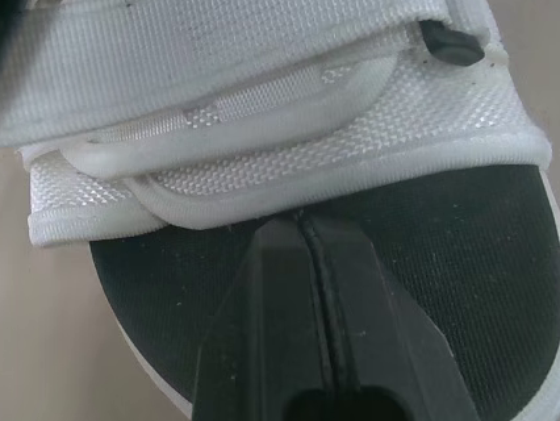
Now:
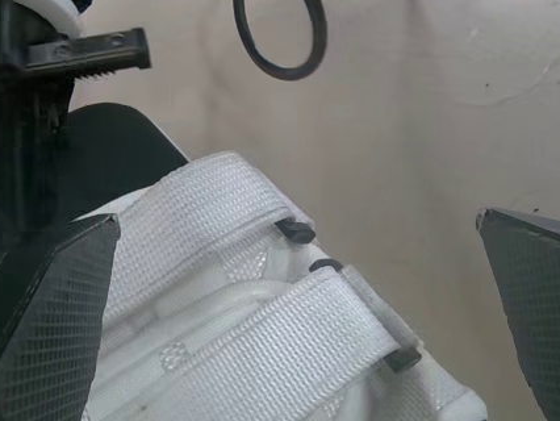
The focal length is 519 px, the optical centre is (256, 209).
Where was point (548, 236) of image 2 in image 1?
on the gripper
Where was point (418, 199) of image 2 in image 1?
out of view
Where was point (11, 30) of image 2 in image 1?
out of view
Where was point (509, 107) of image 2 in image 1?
out of view
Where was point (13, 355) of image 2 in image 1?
on the gripper
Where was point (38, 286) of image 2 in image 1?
on the gripper
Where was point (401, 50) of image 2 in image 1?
out of view
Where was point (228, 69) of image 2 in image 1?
out of view
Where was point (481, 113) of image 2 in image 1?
out of view
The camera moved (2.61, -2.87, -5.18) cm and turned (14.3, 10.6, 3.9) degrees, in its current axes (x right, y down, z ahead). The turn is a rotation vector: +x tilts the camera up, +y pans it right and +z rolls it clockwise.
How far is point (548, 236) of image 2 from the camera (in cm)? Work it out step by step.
Match in image 1: it moves with the camera, so can't triangulate
Depth by eye ≈ 7.8 cm
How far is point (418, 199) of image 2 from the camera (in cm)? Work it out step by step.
Match in image 1: out of view, so can't triangulate
Depth by eye ≈ 20.0 cm
